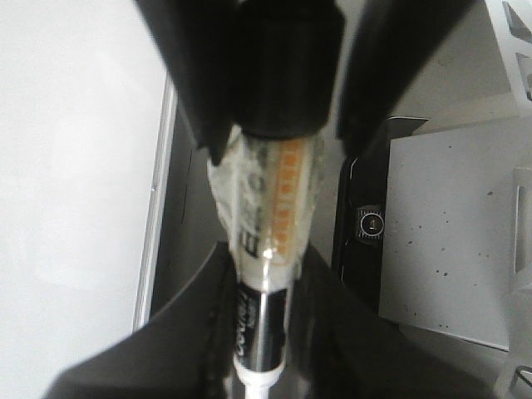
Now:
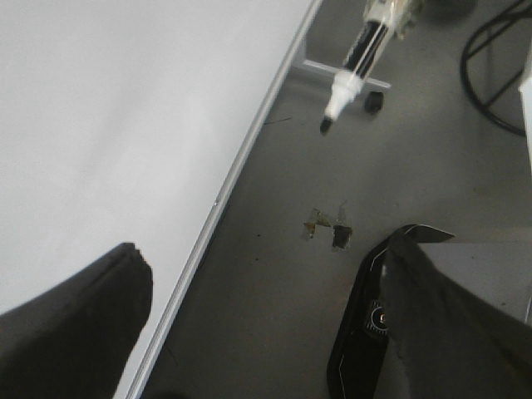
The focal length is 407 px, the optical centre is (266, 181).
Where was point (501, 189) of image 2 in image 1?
[466, 54]
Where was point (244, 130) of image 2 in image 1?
[161, 92]
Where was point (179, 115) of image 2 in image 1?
[66, 105]
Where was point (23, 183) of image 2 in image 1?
out of view
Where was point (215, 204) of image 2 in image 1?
[153, 189]
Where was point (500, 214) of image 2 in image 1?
[469, 81]
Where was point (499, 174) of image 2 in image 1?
[462, 38]
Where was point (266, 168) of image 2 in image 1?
hidden
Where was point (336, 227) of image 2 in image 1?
hidden
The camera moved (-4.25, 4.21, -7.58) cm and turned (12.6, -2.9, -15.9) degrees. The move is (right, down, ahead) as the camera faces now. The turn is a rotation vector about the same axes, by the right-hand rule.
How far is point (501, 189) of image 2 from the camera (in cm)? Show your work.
Match in image 1: (466, 54)
Lens distortion: small
Without the rotation = (466, 54) rotated by (-12.6, 2.9, 15.9) degrees = (501, 206)
Disparity in y = 206 − 189 = 17 px
Pixels from centre = 206 − 181 = 25 px
Depth = (focal length × move down − pixels from centre × move ahead) ÷ disparity = (407 × 4.21 − 25 × (-7.58)) ÷ 17 = (1713.47 − (-189.5)) ÷ 17 = 1902.97 ÷ 17 = 111.9 cm
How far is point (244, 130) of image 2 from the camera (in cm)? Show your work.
Match in image 1: (161, 92)
Lens distortion: small
Without the rotation = (161, 92) rotated by (-12.6, 2.9, 15.9) degrees = (200, 161)
Disparity in x = 200 − 244 = -44 px
Pixels from centre = 200 − 266 = -66 px
Depth = (focal length × move right − pixels from centre × move ahead) ÷ disparity = (407 × (-4.25) − (-66) × (-7.58)) ÷ (-44) = (-1729.75 − 500.28) ÷ (-44) = -2230.03 ÷ (-44) = 50.7 cm
